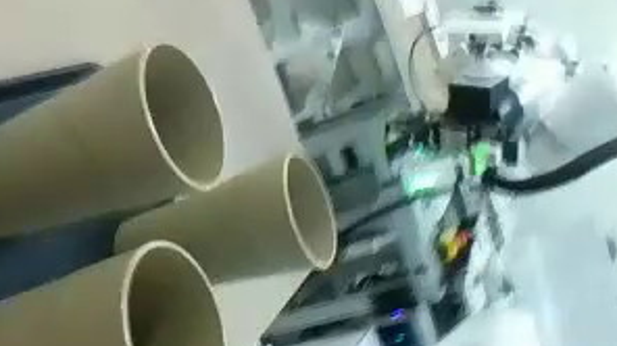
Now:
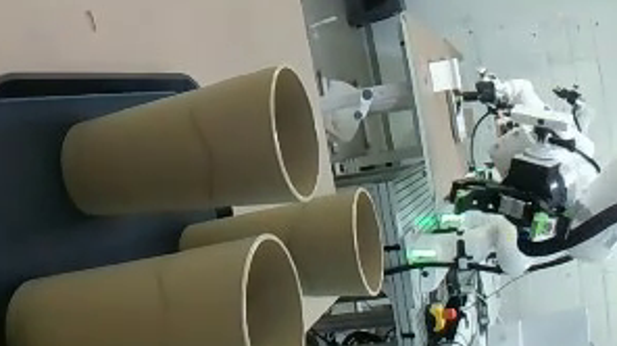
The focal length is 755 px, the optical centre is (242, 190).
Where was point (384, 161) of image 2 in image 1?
[374, 94]
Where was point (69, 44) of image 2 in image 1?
out of view
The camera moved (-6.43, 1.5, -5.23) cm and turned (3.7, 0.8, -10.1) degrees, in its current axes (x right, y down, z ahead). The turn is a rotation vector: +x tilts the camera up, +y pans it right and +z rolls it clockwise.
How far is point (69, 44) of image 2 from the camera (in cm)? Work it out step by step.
Same point in image 1: out of view, so can't triangulate
Estimated depth ≈ 52.8 cm
